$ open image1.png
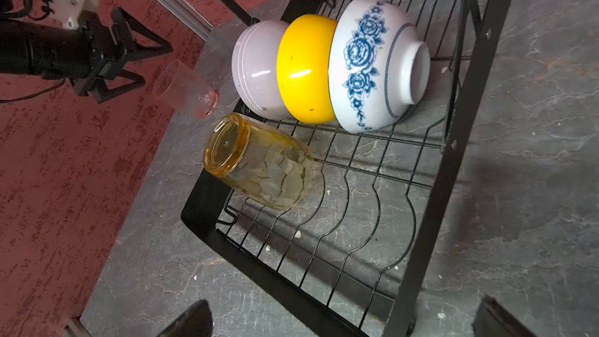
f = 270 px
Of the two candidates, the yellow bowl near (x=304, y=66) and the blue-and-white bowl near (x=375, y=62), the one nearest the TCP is the blue-and-white bowl.
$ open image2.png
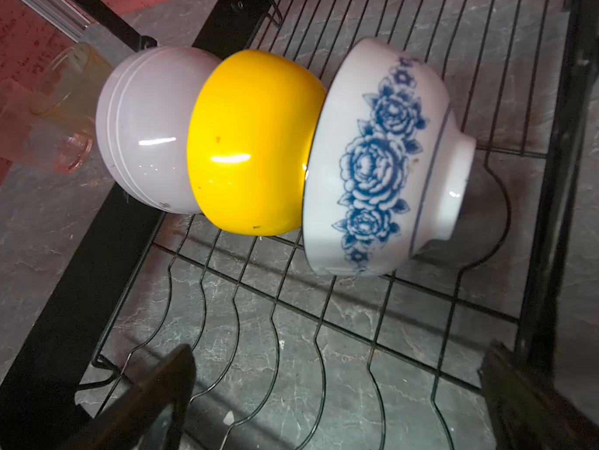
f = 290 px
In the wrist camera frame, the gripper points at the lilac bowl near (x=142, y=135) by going up.
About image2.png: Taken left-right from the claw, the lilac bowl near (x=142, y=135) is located 11 cm to the left.
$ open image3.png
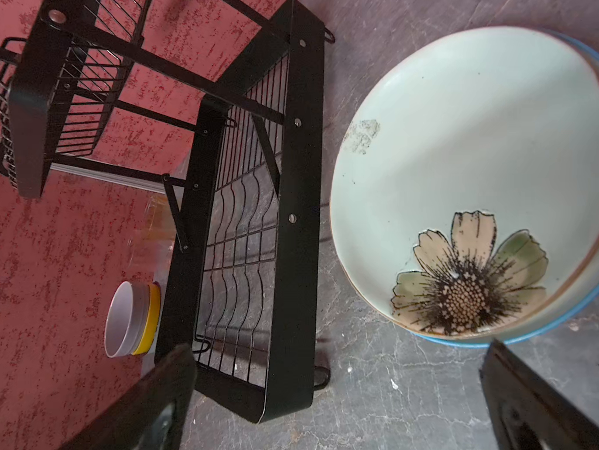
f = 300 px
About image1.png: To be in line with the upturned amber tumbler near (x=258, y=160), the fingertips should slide 7 cm to the left.
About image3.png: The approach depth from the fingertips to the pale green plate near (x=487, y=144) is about 14 cm.
